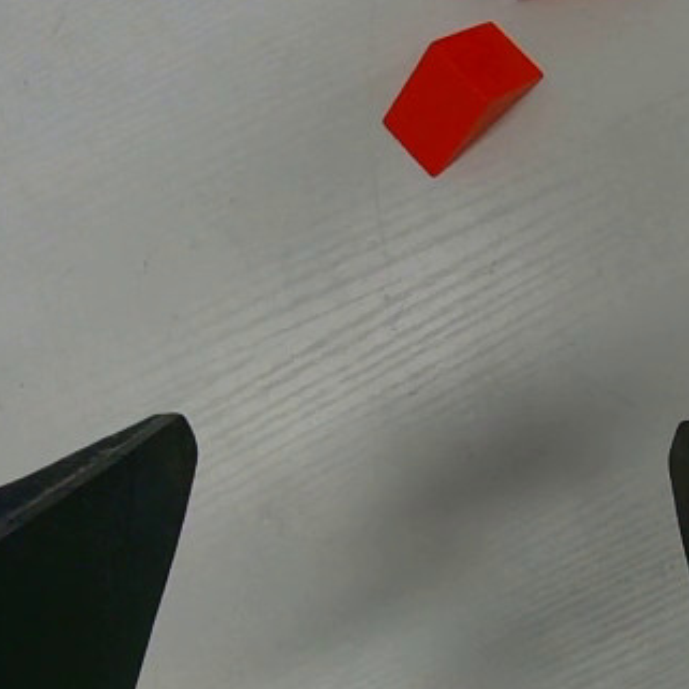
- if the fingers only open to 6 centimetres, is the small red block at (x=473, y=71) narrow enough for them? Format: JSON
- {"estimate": true}
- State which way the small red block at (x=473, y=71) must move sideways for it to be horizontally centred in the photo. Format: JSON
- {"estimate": "left"}
